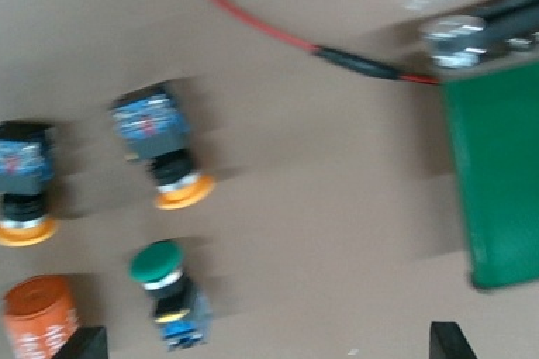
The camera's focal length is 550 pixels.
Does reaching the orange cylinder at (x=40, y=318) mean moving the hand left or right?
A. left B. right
A. left
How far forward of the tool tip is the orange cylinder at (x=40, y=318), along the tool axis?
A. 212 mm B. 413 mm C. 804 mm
A. 212 mm
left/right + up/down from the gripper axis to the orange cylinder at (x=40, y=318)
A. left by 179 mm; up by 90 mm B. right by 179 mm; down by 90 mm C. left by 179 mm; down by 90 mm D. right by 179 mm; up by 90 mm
C. left by 179 mm; down by 90 mm
